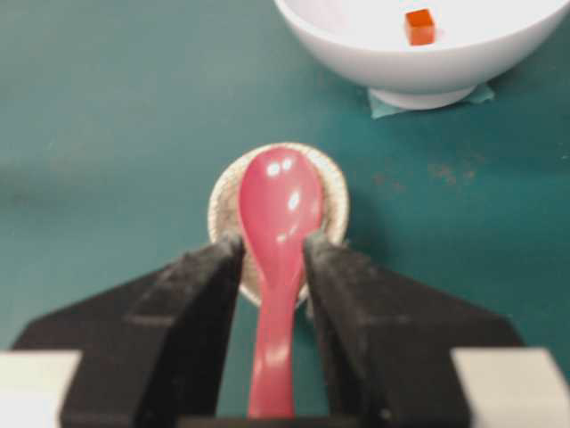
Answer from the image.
Question: Along the viewing direction, how far away is the bowl @ (428, 67)?
Answer: 258 mm from the camera.

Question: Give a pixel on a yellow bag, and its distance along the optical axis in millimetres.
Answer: I can't tell, because I don't see any yellow bag.

Question: Do you see a spoon anywhere? Write 1 for yes and 0 for no.
Answer: 1

